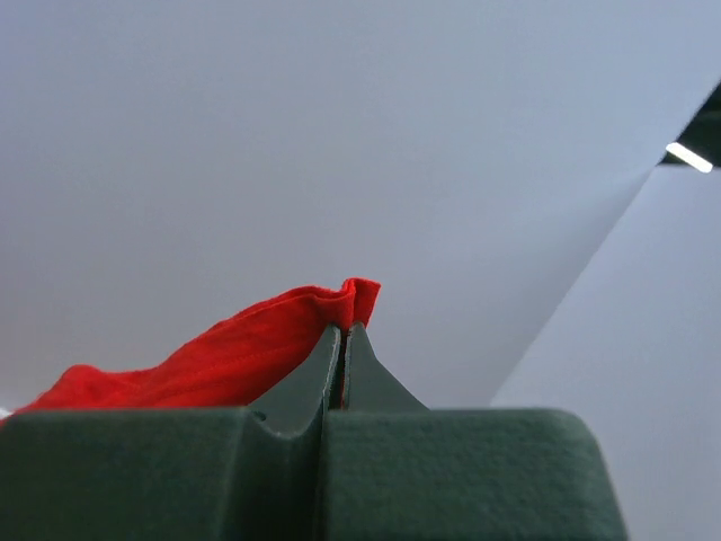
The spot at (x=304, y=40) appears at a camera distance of 61.0 cm.
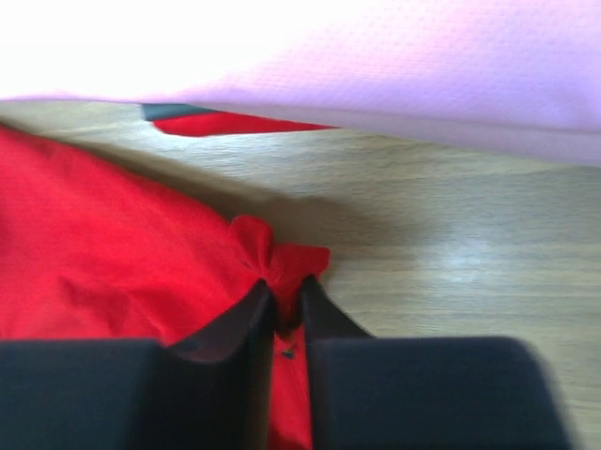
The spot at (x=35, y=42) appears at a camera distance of 10.4 cm.
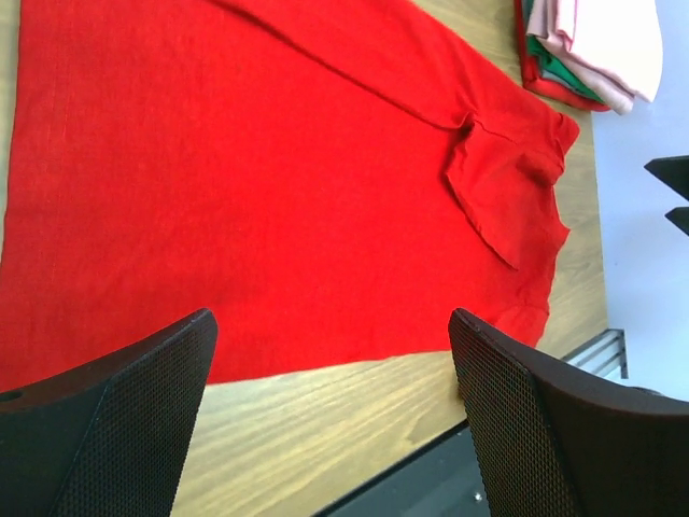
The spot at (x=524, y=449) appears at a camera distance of 8.7 cm.
